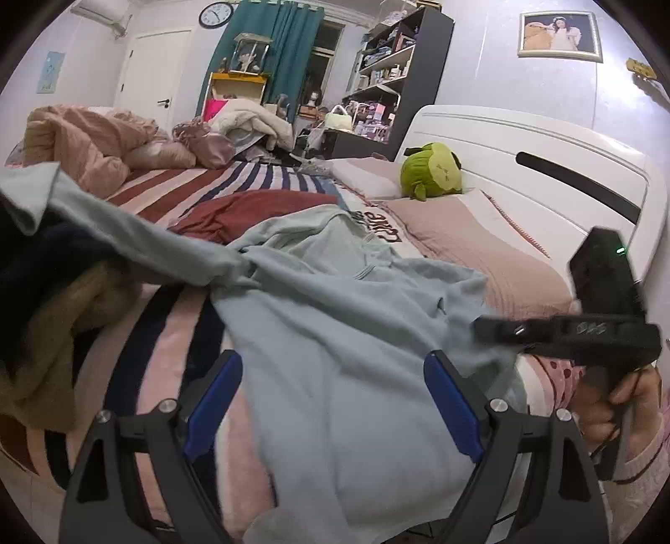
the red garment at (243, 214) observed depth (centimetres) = 43
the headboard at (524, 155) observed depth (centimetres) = 67
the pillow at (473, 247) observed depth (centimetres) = 49
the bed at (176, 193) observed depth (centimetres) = 59
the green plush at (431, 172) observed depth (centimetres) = 78
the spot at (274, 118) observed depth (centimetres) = 160
